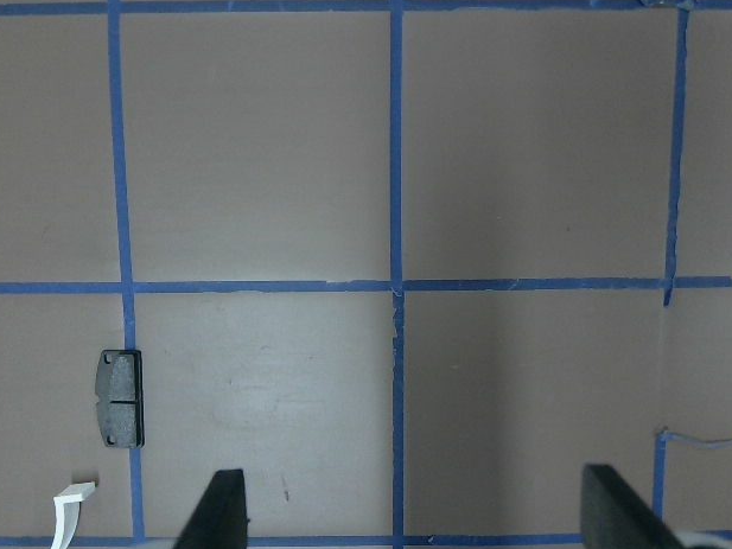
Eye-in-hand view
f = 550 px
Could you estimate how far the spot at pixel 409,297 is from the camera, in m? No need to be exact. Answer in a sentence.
The spot at pixel 409,297 is at a depth of 0.49 m.

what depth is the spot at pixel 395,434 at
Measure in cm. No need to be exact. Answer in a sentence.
The spot at pixel 395,434 appears at a camera distance of 50 cm.

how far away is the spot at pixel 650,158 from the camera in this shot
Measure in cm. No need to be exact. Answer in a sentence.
The spot at pixel 650,158 is at a depth of 48 cm.

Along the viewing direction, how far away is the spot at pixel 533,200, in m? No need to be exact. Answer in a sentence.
The distance from the camera to the spot at pixel 533,200 is 0.48 m.

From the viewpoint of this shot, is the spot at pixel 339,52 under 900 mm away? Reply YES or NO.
YES.

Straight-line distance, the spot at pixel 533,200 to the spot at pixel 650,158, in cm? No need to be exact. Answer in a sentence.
Measured in 3D, the distance from the spot at pixel 533,200 to the spot at pixel 650,158 is 11 cm.

